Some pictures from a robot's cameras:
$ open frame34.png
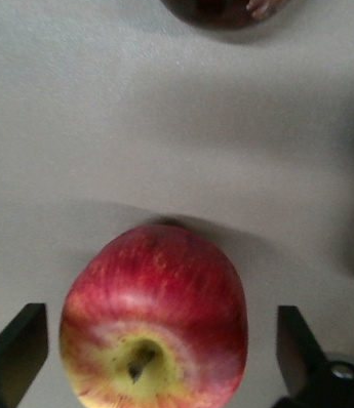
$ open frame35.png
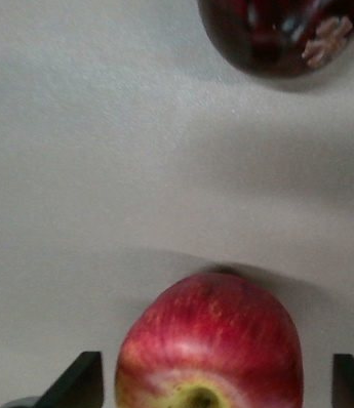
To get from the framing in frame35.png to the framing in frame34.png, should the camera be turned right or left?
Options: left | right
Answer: right
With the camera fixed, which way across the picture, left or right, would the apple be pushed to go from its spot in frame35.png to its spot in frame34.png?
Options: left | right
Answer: left
